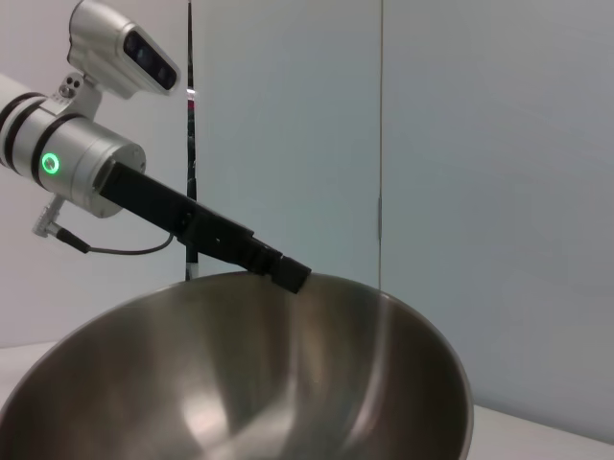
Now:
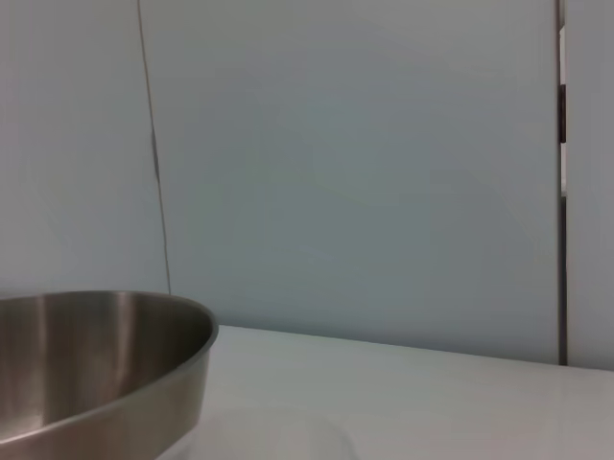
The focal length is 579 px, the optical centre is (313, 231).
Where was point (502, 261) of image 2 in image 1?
out of view
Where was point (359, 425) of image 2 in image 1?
out of view
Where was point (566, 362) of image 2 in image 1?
out of view
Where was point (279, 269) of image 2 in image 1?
[496, 346]
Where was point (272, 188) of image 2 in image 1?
[496, 262]
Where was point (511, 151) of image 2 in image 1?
out of view
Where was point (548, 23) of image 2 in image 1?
out of view
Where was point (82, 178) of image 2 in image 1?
[312, 235]
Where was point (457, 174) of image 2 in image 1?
out of view
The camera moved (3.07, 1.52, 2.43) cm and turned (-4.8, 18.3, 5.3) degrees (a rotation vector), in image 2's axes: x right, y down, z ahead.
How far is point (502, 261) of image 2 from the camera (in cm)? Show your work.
Same point in image 1: out of view, so can't triangulate
Depth by eye ≈ 47.2 cm
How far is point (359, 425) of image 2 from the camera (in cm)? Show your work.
Same point in image 1: out of view, so can't triangulate
Depth by eye ≈ 37.4 cm
